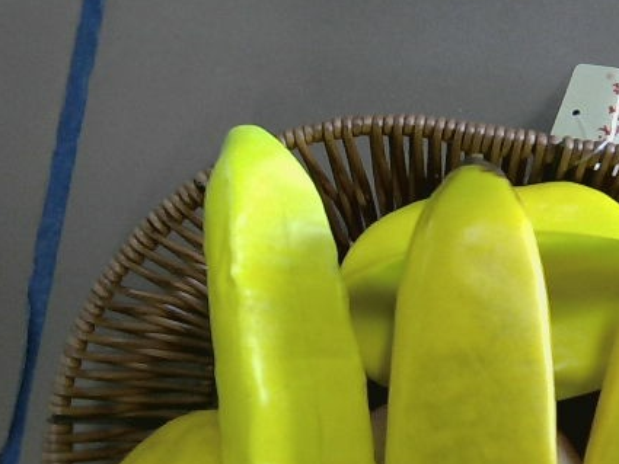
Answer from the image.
- Let me know the depth of the surface at column 82, row 338. In cm, please.
- Around 23.1 centimeters.
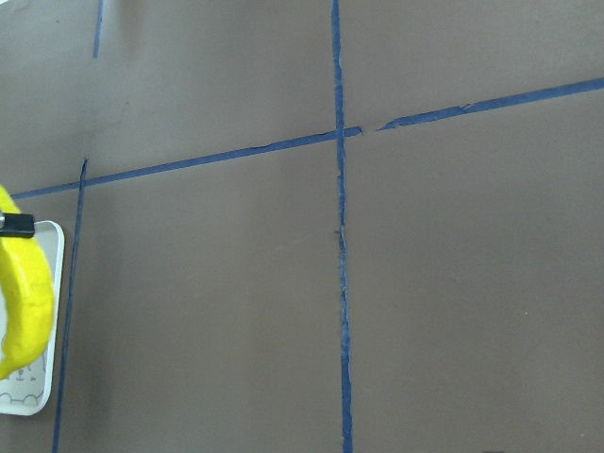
- Let me know the depth of the surface at column 504, row 81. In cm, please.
- Around 41.9 centimeters.
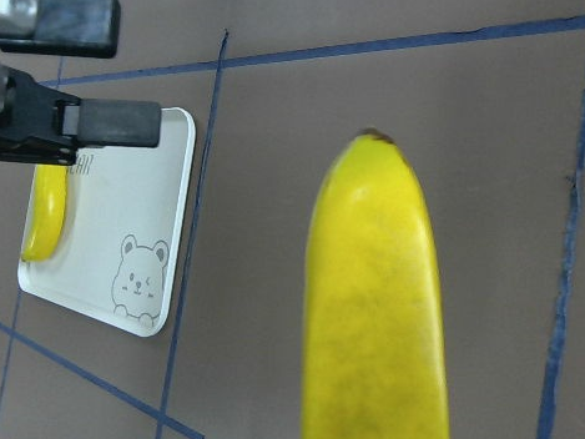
- Let me know the depth of the surface at column 104, row 388. In cm, please.
- Around 72.6 centimeters.
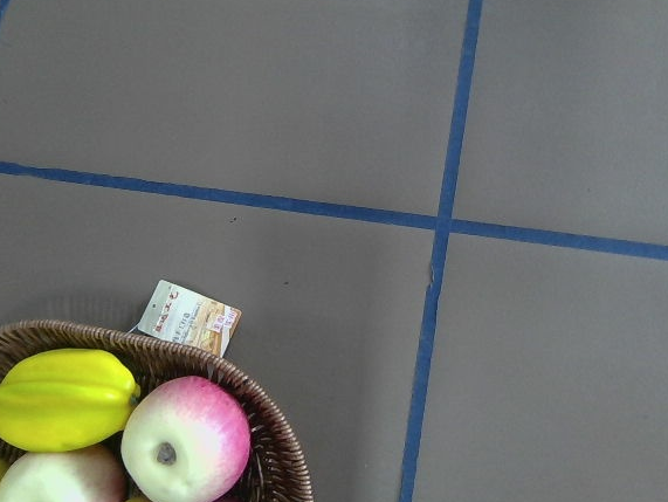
- Let me know the depth of the surface at column 438, row 423. In cm, please.
- Around 39.0 centimeters.
